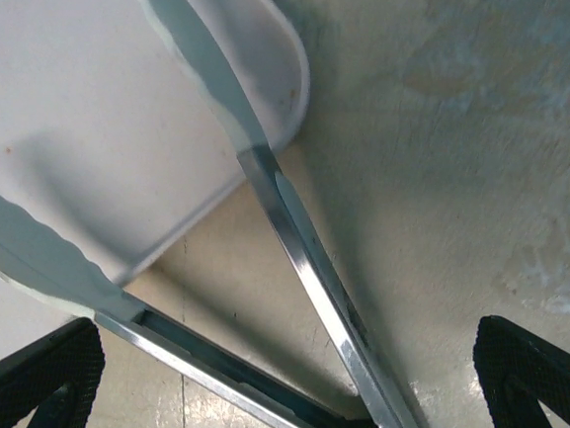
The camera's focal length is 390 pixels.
I want to know how far point (455, 195) is from the camera.
(A) 26.5 in
(B) 5.6 in
(C) 12.2 in
Answer: (B)
So how far away from us is point (285, 341) in this picture?
(A) 6.4 in
(B) 3.7 in
(C) 11.3 in
(D) 19.8 in
Answer: (A)
what is distance of point (31, 204) to the camera
(A) 13.0 in
(B) 7.6 in
Answer: (B)
Of point (256, 154) and point (72, 240), which sits deeper in the scene?
(A) point (256, 154)
(B) point (72, 240)
Answer: (B)
How far apart, point to point, are point (72, 240) and point (455, 195)?
(A) 6.9 in
(B) 14.6 in
Answer: (A)
How far apart are point (31, 204) and point (10, 283) in real space, point to point?
(A) 2.6 in
(B) 4.4 in
Answer: (A)
